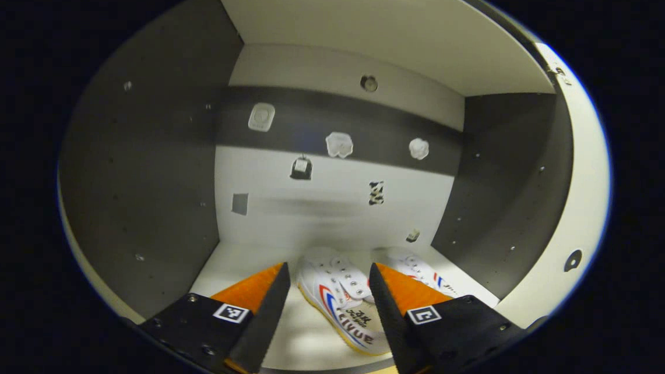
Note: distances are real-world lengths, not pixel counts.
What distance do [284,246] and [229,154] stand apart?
0.702ft

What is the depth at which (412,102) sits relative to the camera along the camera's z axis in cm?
29.8

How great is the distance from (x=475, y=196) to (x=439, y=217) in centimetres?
11.2

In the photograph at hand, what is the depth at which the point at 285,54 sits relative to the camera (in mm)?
236

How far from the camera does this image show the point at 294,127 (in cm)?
27.8

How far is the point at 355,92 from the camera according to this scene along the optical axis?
0.915ft

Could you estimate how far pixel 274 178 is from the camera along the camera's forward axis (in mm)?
295

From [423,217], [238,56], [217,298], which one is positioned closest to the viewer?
[217,298]

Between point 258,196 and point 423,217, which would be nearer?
point 258,196

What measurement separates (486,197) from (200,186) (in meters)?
0.492

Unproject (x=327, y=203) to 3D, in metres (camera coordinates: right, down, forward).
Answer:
(-0.008, 0.032, 0.323)

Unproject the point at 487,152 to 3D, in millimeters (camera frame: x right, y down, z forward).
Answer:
(308, -78, 269)

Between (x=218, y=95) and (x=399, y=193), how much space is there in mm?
372

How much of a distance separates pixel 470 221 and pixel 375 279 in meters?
0.307

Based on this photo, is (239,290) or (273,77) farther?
(273,77)

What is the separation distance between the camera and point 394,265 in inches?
10.30

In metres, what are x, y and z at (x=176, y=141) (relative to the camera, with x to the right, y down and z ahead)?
(-0.169, -0.056, 0.144)

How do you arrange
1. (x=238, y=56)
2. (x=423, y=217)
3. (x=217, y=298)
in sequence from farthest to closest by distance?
(x=423, y=217) > (x=238, y=56) > (x=217, y=298)

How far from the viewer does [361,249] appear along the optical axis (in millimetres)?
366

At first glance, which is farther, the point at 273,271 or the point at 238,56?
the point at 238,56

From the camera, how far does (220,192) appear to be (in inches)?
11.09

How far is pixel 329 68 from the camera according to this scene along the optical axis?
25.8cm

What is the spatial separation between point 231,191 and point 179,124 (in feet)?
0.557
